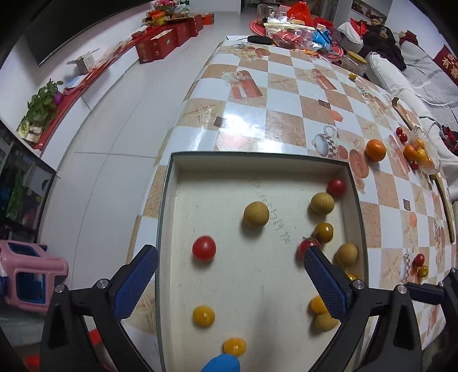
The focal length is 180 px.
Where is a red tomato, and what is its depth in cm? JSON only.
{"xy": [204, 247], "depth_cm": 15.3}
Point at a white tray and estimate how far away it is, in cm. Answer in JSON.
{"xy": [258, 291], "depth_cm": 15.6}
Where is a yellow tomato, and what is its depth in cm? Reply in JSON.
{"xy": [202, 314], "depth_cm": 13.0}
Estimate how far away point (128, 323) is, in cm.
13.5
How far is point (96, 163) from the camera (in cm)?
87.0
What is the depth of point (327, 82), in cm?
30.7
